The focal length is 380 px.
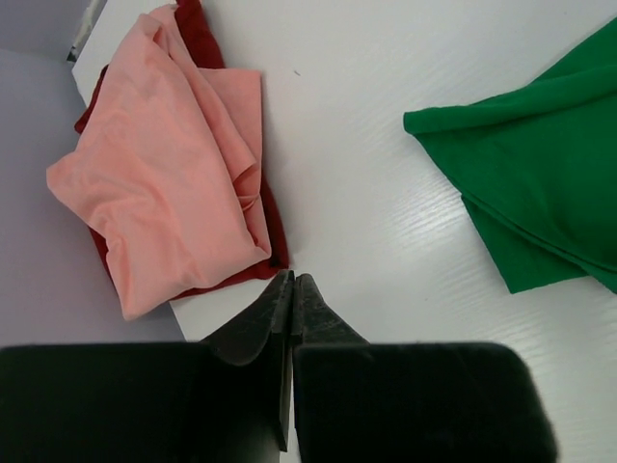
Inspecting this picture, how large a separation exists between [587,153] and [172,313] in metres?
0.44

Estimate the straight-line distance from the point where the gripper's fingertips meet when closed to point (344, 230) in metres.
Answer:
0.15

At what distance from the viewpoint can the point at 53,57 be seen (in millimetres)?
507

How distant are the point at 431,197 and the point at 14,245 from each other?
15.87 inches

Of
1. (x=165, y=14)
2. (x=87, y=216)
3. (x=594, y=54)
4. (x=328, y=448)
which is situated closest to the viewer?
(x=328, y=448)

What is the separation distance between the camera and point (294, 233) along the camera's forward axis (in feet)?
1.06

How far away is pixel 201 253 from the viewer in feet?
1.01

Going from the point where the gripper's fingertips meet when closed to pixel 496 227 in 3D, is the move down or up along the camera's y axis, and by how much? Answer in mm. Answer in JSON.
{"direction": "up", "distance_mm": 22}

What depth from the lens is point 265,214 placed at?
31.8 cm

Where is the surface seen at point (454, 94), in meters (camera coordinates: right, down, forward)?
(0.091, -0.091, 0.238)

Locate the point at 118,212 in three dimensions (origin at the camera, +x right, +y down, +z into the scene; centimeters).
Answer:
(-19.3, -2.4, 37.5)

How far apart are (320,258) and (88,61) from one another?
0.40 metres

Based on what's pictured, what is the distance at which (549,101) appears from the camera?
202mm

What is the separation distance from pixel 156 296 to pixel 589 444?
1.134ft

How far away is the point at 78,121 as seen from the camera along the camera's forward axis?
0.46 metres

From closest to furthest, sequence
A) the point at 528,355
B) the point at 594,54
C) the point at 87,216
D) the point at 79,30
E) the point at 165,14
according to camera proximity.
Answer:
the point at 594,54, the point at 528,355, the point at 165,14, the point at 87,216, the point at 79,30

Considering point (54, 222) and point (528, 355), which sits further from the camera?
point (54, 222)

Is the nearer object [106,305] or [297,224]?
[297,224]

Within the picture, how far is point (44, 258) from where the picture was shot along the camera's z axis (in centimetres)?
39.3

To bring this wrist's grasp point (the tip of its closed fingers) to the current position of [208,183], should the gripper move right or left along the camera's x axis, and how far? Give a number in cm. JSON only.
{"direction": "left", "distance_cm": 7.2}

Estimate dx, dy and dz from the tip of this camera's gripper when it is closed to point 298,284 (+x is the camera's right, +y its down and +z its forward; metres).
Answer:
(0.002, -0.001, -0.024)

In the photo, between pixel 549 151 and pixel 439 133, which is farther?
pixel 439 133

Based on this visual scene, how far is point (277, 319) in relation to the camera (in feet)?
0.31

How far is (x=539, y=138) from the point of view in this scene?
0.21 meters

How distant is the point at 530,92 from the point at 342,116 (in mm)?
125

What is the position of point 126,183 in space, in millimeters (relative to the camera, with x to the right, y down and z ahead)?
(-175, -50, 356)

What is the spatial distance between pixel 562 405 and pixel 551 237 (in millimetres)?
104
